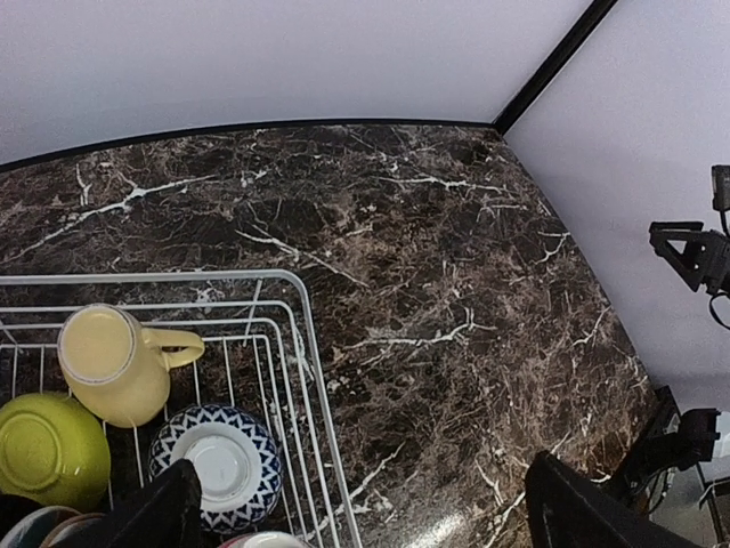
Which way — left or right — should the gripper slide to avoid the blue-white bowl at pixel (229,445)?
right
The blue-white bowl at pixel (229,445) doesn't move. Which way, right or left, does the mug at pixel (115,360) need to travel in the image to reach it?
right
moving the gripper 11 inches forward: do the fingertips end up short of the blue-white bowl at pixel (229,445)? True or false?
false
I need the image direction: is the blue-white bowl at pixel (229,445) up or down from the mug in this shot?
down
If the gripper moves 2 inches straight forward, do its fingertips undershoot the position level with the mug? True or false?
true
